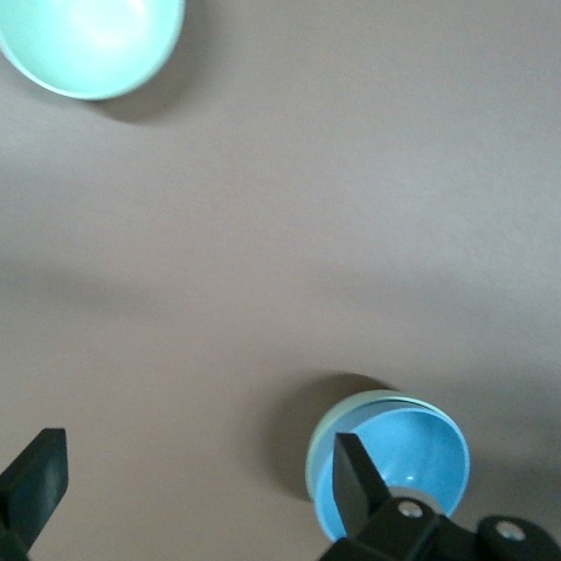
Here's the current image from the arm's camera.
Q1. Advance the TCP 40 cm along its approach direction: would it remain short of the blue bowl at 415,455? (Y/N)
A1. N

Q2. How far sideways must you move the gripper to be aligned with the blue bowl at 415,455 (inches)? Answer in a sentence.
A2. The lateral move that lines the hand up with the blue bowl at 415,455 is 6.9 in to the right.

